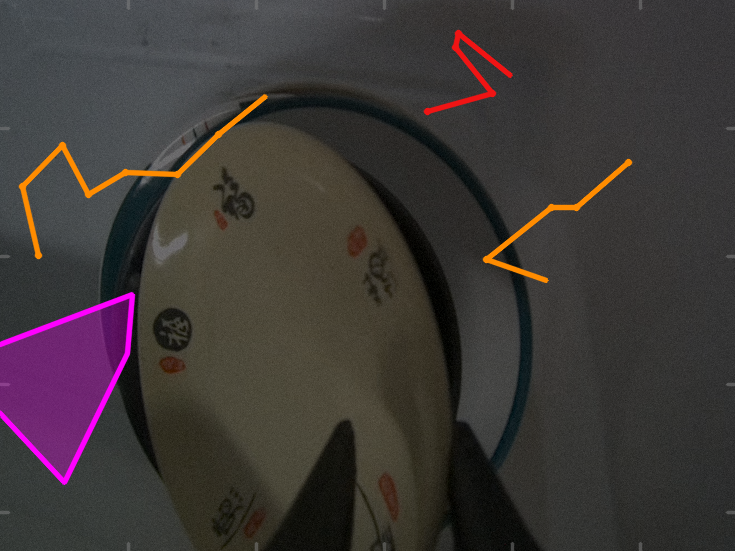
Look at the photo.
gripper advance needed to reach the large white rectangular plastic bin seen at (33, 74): 188 mm.
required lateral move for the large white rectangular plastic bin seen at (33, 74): Left.
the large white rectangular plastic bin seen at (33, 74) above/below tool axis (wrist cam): 66 mm up.
